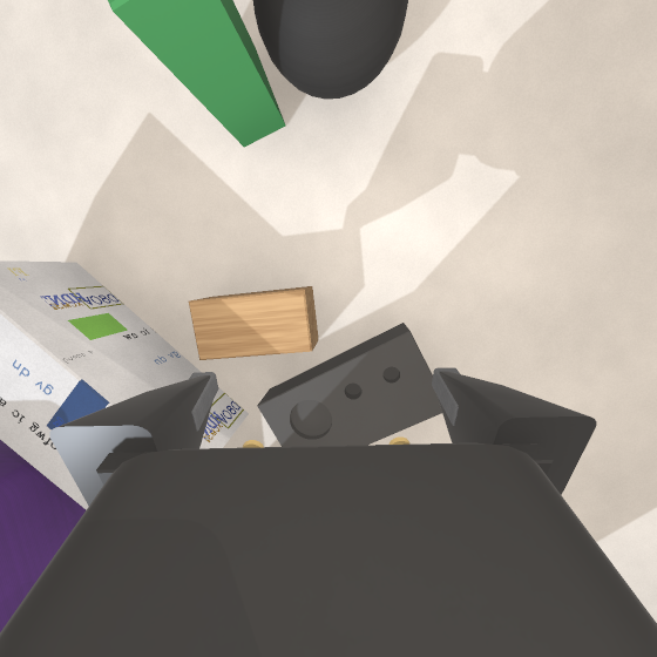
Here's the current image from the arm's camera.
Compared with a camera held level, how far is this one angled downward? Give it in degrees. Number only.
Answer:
77
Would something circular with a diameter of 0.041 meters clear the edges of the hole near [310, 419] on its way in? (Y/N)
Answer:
N
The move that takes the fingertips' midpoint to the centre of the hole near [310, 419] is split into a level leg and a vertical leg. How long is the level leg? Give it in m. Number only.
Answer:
0.034
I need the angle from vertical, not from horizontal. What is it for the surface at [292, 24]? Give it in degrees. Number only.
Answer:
40
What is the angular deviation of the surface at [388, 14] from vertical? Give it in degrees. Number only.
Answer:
27
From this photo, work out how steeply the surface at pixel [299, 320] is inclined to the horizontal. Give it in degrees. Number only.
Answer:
1
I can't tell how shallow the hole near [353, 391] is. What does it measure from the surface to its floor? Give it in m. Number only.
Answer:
0.006
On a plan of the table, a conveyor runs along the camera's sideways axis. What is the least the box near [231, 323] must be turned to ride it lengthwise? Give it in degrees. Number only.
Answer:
6
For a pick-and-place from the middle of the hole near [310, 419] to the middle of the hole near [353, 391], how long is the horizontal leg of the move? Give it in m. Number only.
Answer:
0.027
